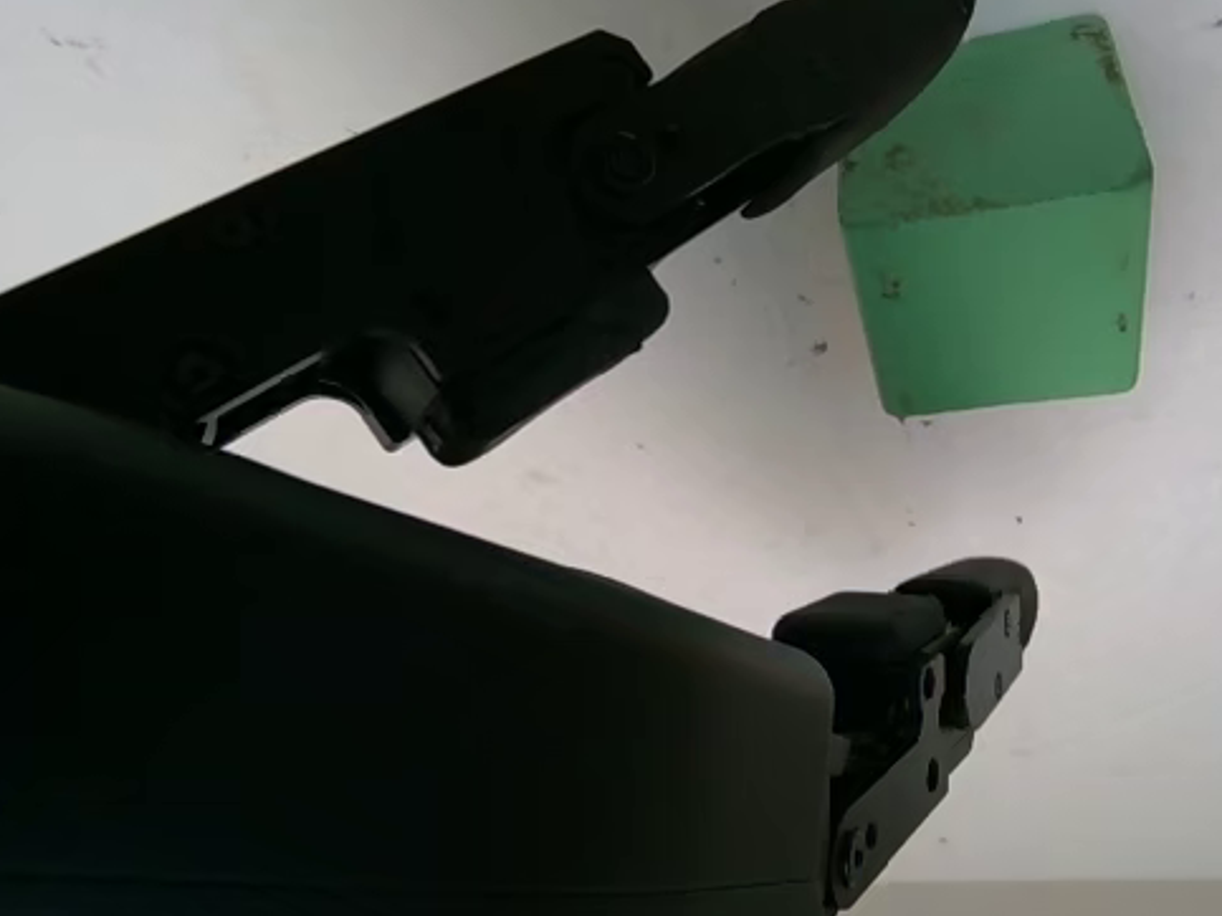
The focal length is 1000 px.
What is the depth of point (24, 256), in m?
0.232
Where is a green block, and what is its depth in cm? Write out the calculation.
Position in the image: (998, 206)
Endpoints: (851, 258), (1150, 193)
Span in pixels = sqrt((1150 - 851)^2 + (258 - 193)^2) = 306 px
Physical span ≈ 4.5 cm
Depth = focal length * physical span / span in pixels = 1000 * 4.5 / 306 = 14.7 cm
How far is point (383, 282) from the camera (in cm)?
7.8
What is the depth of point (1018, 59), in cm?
16.9
